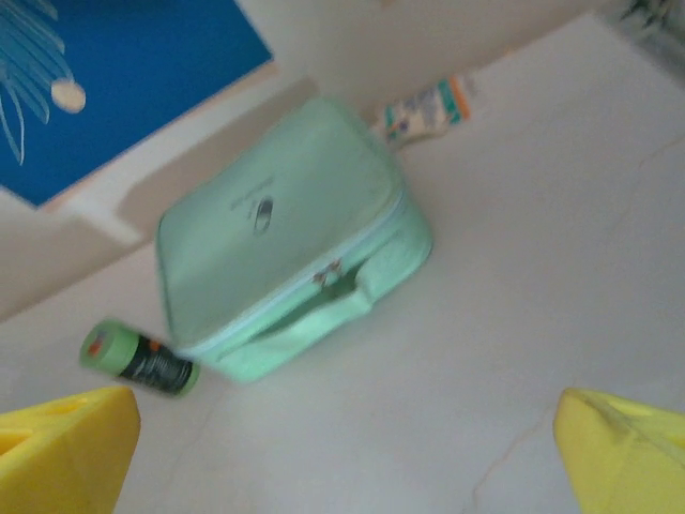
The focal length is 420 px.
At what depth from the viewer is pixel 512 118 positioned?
42.9 centimetres

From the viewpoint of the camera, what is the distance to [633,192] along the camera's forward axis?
0.33 meters

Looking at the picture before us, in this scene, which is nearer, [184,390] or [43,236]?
[184,390]

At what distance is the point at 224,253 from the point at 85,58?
0.28 metres

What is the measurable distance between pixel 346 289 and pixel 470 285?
0.349ft

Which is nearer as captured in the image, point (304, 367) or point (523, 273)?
point (523, 273)

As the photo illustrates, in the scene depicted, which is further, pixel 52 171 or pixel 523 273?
pixel 52 171

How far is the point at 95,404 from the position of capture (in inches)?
3.19

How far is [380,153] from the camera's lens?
1.190ft

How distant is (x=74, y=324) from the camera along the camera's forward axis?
0.63 meters

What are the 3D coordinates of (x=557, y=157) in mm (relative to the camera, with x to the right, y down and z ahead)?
(197, -90, 381)

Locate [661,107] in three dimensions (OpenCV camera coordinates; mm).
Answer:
(275, -128, 357)

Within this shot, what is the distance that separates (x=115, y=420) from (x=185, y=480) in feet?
1.20

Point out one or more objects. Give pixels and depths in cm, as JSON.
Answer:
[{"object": "small tube", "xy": [428, 107], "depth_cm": 48.9}, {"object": "small green bottle", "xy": [139, 361], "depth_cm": 39.6}, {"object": "mint-green zip pouch", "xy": [284, 236], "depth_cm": 37.3}]

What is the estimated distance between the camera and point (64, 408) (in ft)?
0.26

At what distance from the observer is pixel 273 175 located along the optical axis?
42.4cm

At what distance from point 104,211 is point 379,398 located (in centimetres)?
50.2

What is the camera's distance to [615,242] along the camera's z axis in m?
0.32
